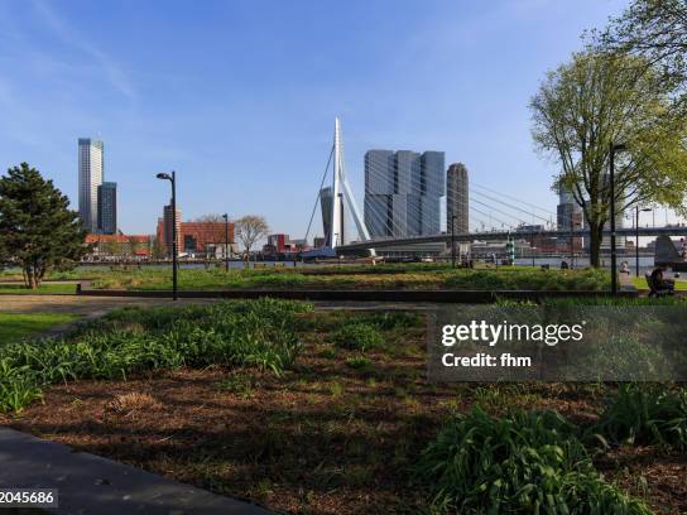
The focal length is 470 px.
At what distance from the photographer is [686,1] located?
13.3 m

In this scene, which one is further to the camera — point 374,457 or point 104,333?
point 104,333

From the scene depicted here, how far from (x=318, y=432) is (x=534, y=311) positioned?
3.49 m

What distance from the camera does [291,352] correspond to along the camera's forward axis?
6324 mm

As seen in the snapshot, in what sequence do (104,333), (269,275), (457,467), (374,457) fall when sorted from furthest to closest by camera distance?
(269,275) > (104,333) > (374,457) > (457,467)

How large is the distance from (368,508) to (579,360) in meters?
3.45

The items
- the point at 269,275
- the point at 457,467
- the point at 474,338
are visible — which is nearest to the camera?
the point at 457,467

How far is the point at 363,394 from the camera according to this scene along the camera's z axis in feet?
16.0

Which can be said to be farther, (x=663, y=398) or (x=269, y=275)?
(x=269, y=275)

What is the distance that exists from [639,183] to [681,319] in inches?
1135

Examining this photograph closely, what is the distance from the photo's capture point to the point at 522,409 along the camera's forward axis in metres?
3.80

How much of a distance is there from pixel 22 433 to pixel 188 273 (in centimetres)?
3827

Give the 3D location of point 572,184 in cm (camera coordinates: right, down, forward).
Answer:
(1559, -493, 3180)

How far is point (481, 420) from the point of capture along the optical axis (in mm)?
3252

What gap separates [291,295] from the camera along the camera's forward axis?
69.5 ft

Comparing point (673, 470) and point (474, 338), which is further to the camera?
point (474, 338)

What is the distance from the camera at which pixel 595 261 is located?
32368 mm

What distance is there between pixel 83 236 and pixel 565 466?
3596cm

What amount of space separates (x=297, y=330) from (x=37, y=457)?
5.68 m

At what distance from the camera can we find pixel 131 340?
23.3ft

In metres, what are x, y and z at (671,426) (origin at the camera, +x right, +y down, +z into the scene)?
(2.41, 1.24, 3.41)

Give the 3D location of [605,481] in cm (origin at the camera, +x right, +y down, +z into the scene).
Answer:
(158, 135, 281)

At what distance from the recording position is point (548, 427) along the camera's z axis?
3.46m
